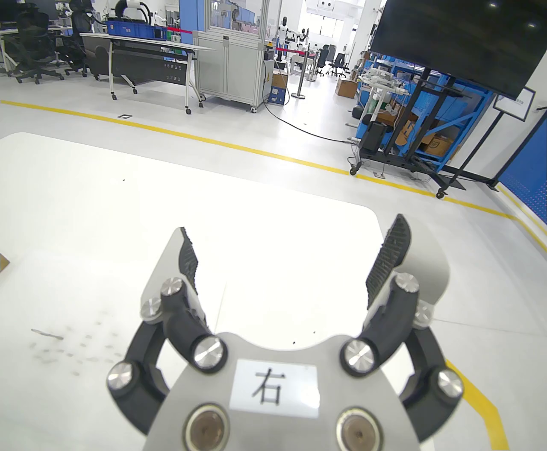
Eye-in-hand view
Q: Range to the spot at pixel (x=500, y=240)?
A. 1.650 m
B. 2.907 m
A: A
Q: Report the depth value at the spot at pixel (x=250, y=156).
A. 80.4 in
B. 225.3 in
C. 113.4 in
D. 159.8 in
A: A
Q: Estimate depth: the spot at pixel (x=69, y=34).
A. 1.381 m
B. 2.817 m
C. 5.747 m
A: B
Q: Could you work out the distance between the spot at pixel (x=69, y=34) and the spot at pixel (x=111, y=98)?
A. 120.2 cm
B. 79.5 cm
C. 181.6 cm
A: C
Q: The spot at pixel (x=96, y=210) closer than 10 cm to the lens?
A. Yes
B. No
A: B
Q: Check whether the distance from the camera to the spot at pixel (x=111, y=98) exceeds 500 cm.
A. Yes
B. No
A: B
